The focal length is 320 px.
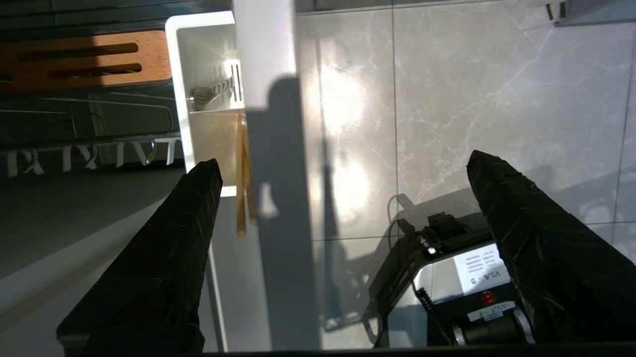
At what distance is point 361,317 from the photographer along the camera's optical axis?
0.958m

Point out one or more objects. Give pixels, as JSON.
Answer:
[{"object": "grey spoon", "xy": [211, 93]}, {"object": "slotted wooden strip", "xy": [84, 60]}, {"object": "white caddy", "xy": [176, 74]}]

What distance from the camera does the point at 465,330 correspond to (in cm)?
70.0

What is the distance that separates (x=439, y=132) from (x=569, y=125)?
0.321m

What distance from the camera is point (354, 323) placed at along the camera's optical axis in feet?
3.165

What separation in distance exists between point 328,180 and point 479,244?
369 millimetres

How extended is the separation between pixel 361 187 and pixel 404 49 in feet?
1.115

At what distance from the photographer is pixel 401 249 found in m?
0.883

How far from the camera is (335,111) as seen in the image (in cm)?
78.7

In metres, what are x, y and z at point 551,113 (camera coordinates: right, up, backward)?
(0.578, 0.169, -0.781)

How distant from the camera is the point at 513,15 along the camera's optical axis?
0.733 metres

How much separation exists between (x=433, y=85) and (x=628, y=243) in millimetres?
714

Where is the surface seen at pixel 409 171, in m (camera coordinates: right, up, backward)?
(0.238, 0.030, -0.813)

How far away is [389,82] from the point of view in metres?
0.767

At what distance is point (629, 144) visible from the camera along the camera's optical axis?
0.803 m
